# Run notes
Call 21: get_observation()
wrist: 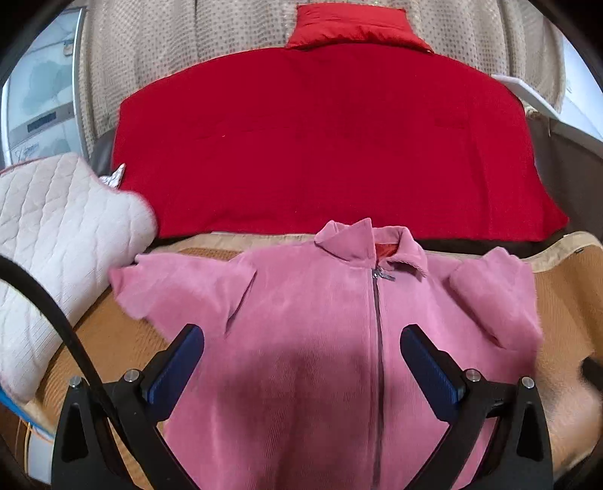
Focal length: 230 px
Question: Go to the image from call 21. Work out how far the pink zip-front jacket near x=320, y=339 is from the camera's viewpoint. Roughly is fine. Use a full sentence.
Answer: The pink zip-front jacket near x=320, y=339 lies at roughly 10 inches from the camera.

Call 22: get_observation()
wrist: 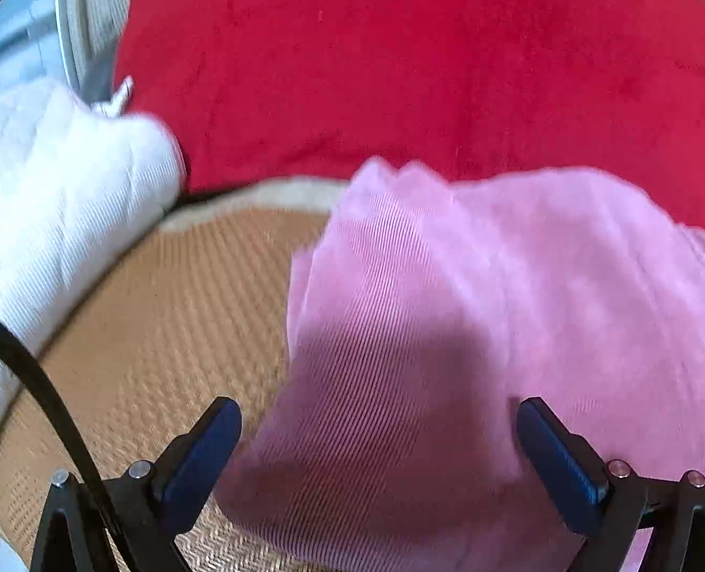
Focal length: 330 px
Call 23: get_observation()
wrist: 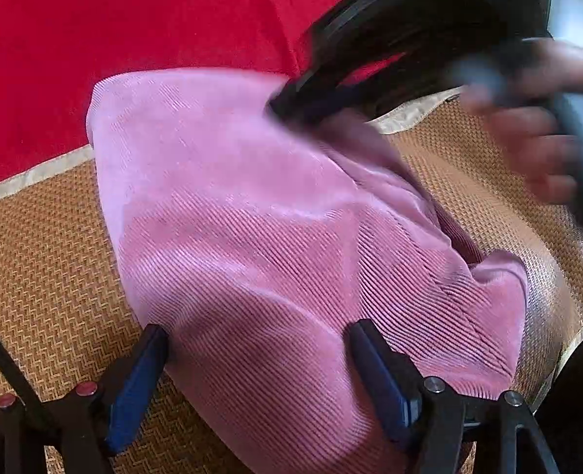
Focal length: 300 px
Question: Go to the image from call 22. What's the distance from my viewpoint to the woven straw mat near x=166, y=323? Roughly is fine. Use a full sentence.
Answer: The camera depth at the woven straw mat near x=166, y=323 is 7 inches.

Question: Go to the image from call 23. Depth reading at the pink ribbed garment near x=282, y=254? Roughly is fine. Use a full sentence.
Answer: The pink ribbed garment near x=282, y=254 lies at roughly 5 inches from the camera.

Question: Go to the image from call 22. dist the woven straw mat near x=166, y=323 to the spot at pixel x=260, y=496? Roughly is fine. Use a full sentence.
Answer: In the real scene, the woven straw mat near x=166, y=323 and the spot at pixel x=260, y=496 are separated by 5 inches, point to point.

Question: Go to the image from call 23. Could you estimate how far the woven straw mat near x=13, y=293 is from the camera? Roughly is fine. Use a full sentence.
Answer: Looking through the camera, the woven straw mat near x=13, y=293 is about 7 inches away.

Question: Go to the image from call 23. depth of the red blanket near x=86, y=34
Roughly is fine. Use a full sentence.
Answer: The estimated depth of the red blanket near x=86, y=34 from the camera is 11 inches.

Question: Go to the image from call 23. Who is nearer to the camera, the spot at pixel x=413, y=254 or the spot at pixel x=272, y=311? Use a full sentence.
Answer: The spot at pixel x=413, y=254 and the spot at pixel x=272, y=311 differ in depth, and the closer of them is the spot at pixel x=272, y=311.

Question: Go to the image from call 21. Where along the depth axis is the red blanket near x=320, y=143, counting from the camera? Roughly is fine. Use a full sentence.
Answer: The z-distance from the camera to the red blanket near x=320, y=143 is 18 inches.

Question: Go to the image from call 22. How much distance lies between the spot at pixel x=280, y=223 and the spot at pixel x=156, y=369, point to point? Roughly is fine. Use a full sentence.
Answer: The distance of the spot at pixel x=280, y=223 from the spot at pixel x=156, y=369 is about 5 inches.

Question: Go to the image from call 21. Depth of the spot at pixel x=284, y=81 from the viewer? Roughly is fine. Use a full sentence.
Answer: The estimated depth of the spot at pixel x=284, y=81 from the camera is 17 inches.

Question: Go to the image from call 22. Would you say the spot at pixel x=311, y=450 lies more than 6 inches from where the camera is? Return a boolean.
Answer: false

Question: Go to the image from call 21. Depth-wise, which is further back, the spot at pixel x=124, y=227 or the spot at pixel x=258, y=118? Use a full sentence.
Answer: Between the spot at pixel x=258, y=118 and the spot at pixel x=124, y=227, the one that lies farther from the camera is the spot at pixel x=258, y=118.

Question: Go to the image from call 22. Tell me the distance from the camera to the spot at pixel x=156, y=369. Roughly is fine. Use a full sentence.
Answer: The camera depth at the spot at pixel x=156, y=369 is 6 inches.

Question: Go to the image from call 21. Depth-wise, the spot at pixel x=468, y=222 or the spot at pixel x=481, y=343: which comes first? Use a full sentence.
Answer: Out of the spot at pixel x=468, y=222 and the spot at pixel x=481, y=343, closest to the camera is the spot at pixel x=481, y=343.

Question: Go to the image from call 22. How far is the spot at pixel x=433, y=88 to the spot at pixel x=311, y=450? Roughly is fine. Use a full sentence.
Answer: The vector from the spot at pixel x=433, y=88 to the spot at pixel x=311, y=450 has a length of 16 inches.

